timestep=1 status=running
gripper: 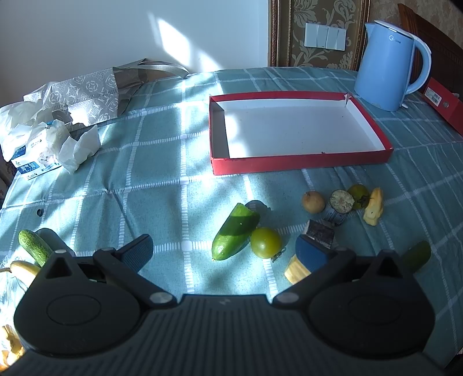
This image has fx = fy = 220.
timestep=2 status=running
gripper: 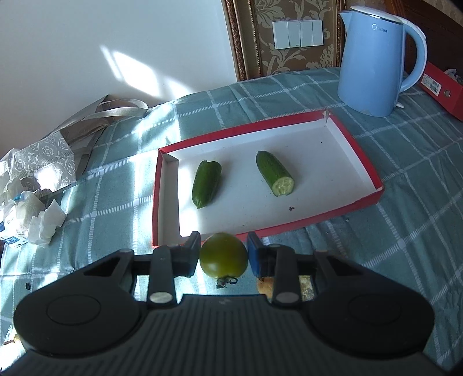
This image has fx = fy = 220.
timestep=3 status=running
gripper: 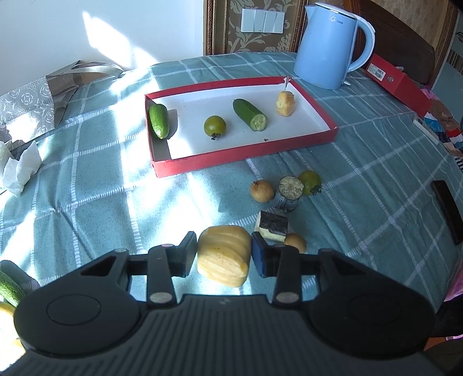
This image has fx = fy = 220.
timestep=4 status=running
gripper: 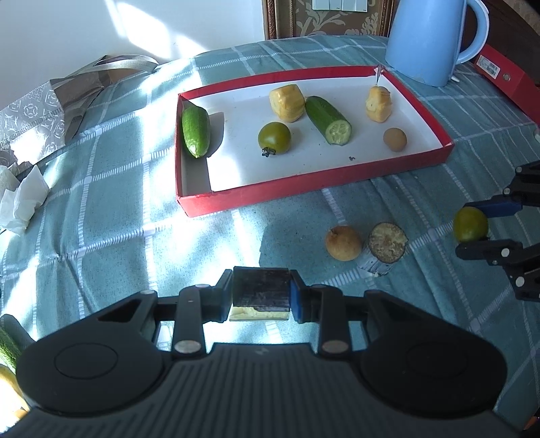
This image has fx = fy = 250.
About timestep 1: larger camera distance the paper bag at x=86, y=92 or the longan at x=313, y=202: the paper bag
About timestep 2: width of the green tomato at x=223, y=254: 3.2 cm
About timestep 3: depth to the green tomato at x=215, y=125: 31.8 cm
